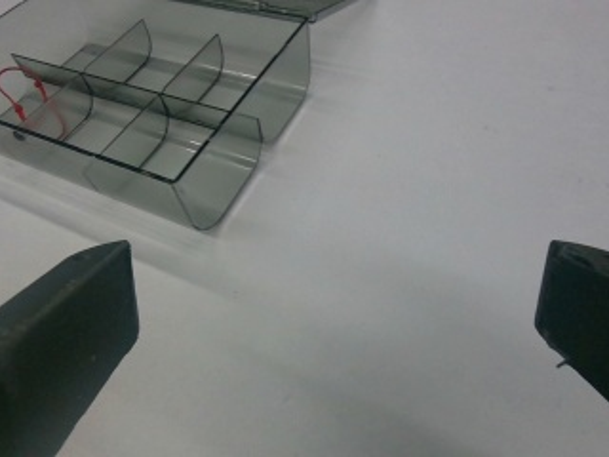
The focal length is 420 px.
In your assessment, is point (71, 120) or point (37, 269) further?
point (71, 120)

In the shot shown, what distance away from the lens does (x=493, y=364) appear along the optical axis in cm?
15.5

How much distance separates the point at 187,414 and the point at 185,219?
0.269 feet

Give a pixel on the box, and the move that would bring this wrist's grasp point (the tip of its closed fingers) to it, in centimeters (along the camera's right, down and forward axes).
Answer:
[122, 115], offset (-11.5, -7.4, 13.2)

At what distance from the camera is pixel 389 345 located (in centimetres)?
16.2

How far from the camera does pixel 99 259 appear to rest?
75mm

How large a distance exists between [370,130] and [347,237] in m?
0.07

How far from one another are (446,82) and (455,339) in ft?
0.52

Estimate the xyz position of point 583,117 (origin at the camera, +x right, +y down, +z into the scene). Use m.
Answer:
(0.149, -0.060, 0.223)

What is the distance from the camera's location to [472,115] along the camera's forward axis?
0.23 metres

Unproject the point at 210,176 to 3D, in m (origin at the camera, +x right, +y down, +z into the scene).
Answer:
(-0.041, -0.023, 0.178)

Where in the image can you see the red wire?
(27, 94)

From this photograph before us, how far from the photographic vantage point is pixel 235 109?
178 millimetres

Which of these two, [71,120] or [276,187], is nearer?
[276,187]

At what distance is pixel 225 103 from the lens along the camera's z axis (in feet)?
0.81

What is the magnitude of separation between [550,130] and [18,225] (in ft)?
0.93

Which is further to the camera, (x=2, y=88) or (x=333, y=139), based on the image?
(x=2, y=88)

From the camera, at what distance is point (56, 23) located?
0.889ft

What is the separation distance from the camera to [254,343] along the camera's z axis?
166mm
